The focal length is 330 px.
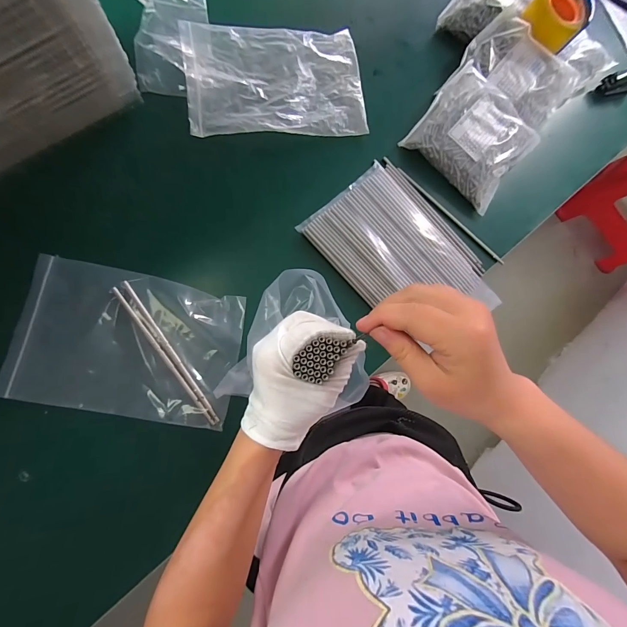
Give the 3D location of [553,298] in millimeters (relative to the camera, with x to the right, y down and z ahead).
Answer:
(1150, -69, 1572)

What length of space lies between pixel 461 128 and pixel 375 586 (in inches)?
24.63

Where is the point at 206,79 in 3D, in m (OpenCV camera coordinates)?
(-0.162, -0.357, 0.513)

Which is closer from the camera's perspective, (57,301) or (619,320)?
(57,301)

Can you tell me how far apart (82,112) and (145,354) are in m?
0.352

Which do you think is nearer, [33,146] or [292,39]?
[33,146]

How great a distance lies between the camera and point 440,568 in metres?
0.195

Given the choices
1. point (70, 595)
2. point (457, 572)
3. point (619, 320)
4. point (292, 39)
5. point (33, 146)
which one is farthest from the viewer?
point (619, 320)

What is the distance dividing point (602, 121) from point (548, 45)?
0.637ft

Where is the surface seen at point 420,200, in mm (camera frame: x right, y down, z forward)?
(184, -192, 567)

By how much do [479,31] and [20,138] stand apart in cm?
74.2

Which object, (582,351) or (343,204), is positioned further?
(582,351)

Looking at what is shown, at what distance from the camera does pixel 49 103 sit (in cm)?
43.4

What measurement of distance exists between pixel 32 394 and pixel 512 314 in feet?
6.286

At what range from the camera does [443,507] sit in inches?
11.63

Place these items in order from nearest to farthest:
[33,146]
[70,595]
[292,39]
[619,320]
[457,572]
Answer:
[457,572] → [33,146] → [292,39] → [70,595] → [619,320]

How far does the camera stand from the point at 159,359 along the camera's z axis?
0.478 m

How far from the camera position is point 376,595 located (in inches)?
7.05

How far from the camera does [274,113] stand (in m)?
0.543

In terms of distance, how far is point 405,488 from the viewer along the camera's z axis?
12.80 inches

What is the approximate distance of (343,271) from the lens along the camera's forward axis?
0.535m

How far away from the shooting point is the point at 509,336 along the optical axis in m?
1.750

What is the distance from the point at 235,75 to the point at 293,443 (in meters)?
0.571
